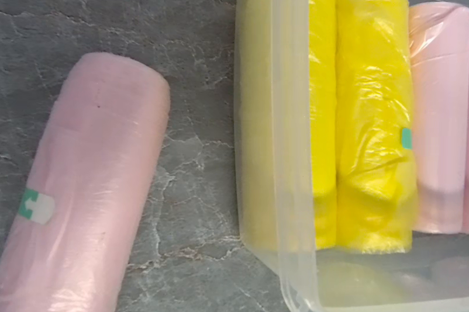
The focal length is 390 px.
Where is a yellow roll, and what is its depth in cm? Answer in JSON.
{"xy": [378, 196], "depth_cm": 20.0}
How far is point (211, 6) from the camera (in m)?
0.228
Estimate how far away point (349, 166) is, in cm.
20.2
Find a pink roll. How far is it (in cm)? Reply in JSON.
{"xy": [440, 21], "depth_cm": 22.9}
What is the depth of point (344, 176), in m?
0.203
